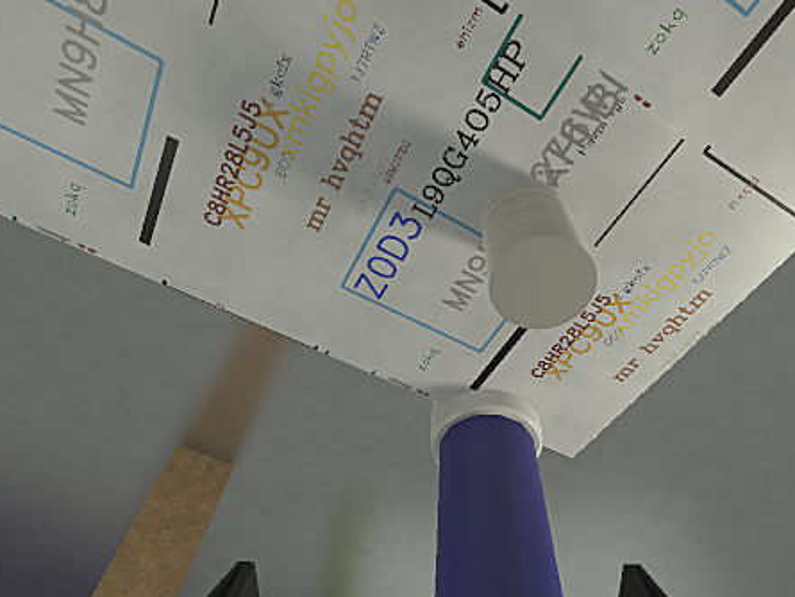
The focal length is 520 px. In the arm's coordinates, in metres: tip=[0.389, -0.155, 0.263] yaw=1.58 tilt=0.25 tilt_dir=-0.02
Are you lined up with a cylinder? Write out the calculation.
Cylinder: at (535, 256)
Going straight down, the gripper lands at: (446, 201)
Error right in the image ≈ 0.044 m
Error up in the image ≈ 0.004 m
Image right, in the arm's axes = (cos(yaw), sin(yaw)) = (cos(1.58), sin(1.58)) = (-0.009, 1.000)
Image up, in the arm's axes = (-sin(yaw), cos(yaw)) = (-1.000, -0.009)
Move = error right × image right + error up × image up = 0.044 × (-0.009, 1.000) + 0.004 × (-1.000, -0.009) = (-0.004, 0.044) m
New position = tip + move = (0.389, -0.155) + (-0.004, 0.044) = (0.385, -0.111) m
Distance to move = √((-0.004)² + 0.044²) = 0.044 m
Lined up (within 0.02 m)? 0.044 ≥ 0.02, so no
